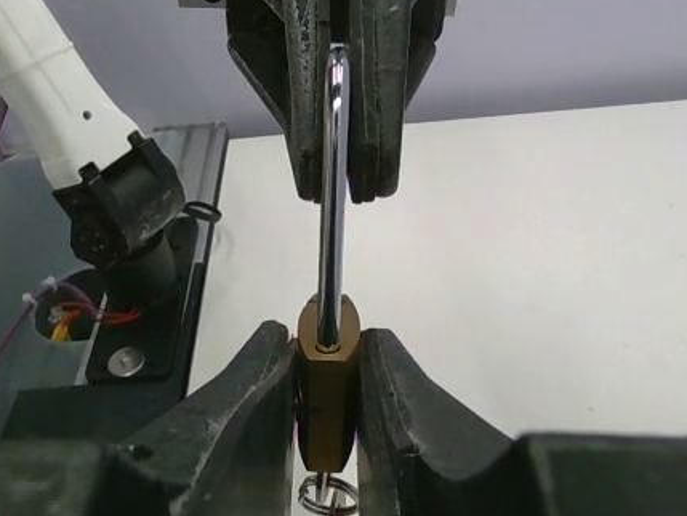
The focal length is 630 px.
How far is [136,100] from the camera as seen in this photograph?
76.2cm

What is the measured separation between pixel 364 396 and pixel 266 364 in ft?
0.063

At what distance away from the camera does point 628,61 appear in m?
0.753

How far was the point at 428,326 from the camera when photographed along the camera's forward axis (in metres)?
0.522

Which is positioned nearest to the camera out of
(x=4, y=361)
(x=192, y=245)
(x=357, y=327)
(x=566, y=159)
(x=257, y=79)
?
(x=357, y=327)

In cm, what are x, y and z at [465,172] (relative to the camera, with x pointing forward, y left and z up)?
(67.5, -13.0, 9.2)

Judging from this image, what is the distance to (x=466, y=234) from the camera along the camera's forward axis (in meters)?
0.602

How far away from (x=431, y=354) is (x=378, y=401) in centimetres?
41.3

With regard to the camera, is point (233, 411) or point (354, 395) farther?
point (354, 395)

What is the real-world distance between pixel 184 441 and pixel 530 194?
1.986 ft

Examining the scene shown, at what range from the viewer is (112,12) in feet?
2.258

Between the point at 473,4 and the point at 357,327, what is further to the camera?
the point at 473,4

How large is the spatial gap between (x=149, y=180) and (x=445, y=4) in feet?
1.144

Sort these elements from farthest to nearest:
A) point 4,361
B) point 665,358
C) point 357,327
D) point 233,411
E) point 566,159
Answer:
point 566,159
point 4,361
point 665,358
point 357,327
point 233,411

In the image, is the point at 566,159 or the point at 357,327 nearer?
the point at 357,327

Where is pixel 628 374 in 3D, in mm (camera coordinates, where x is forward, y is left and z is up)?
(472, -214, -87)

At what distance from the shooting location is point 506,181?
25.87 inches

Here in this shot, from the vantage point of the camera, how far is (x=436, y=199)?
2.117 ft

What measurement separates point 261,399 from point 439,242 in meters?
0.513

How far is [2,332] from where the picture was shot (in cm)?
55.1

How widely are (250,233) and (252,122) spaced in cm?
21.5

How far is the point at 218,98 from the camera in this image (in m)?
0.763

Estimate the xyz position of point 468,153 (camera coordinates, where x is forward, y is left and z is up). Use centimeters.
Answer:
(70.0, -13.9, 11.6)
